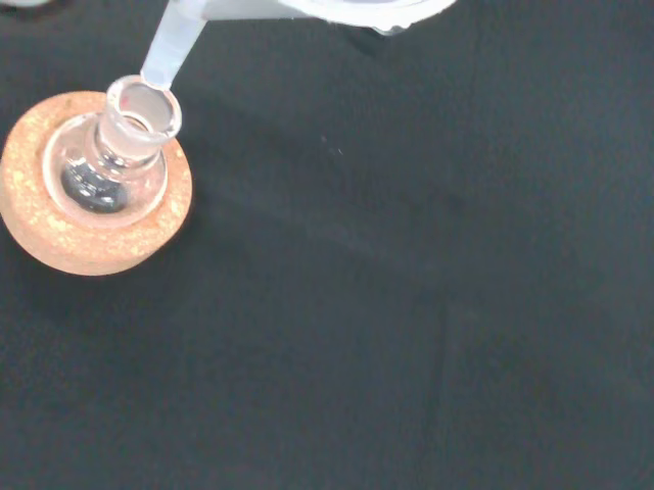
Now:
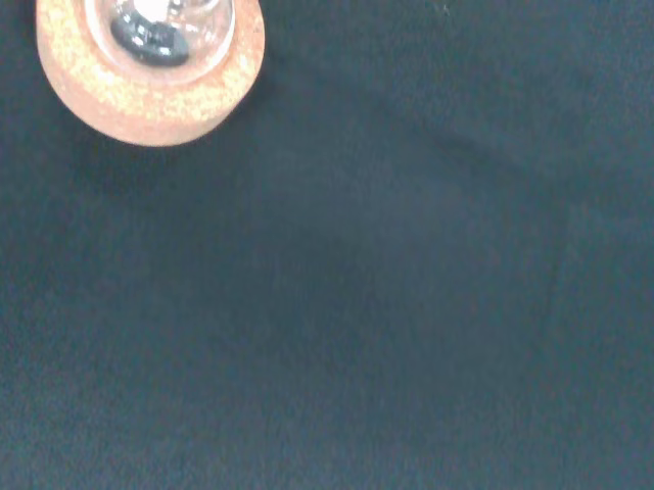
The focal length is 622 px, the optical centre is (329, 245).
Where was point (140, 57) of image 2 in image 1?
[88, 207]
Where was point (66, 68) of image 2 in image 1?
[26, 219]
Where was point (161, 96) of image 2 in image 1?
[105, 238]
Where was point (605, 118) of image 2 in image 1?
[475, 234]
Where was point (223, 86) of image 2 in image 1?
[157, 226]
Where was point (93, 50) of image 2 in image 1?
[48, 203]
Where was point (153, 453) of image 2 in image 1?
out of view
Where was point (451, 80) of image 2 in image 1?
[347, 208]
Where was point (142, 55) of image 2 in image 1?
[90, 206]
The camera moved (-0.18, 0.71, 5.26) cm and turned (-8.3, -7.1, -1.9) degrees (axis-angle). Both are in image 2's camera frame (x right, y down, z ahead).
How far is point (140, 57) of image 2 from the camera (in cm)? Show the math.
Match in image 1: (88, 207)
Lens distortion: small
Without the rotation = (88, 207) rotated by (8.3, 7.1, 1.9) degrees = (172, 112)
Parallax in y = 112 - 57 = 55 px
Pixels from centre = 112 - 245 = -133 px
Depth = (focal length * move down - pixels from centre * move ahead) / parallax = (622 * 0.71 - (-133) * 5.26) / 55 = (441.62 - (-699.58)) / 55 = 1141.2 / 55 = 20.7 cm
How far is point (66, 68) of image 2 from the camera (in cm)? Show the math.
Match in image 1: (26, 219)
Lens distortion: small
Without the rotation = (26, 219) rotated by (8.3, 7.1, 1.9) degrees = (115, 123)
Parallax in y = 123 - 68 = 55 px
Pixels from centre = 123 - 245 = -122 px
Depth = (focal length * move down - pixels from centre * move ahead) / parallax = (622 * 0.71 - (-122) * 5.26) / 55 = (441.62 - (-641.72)) / 55 = 1083.34 / 55 = 19.7 cm
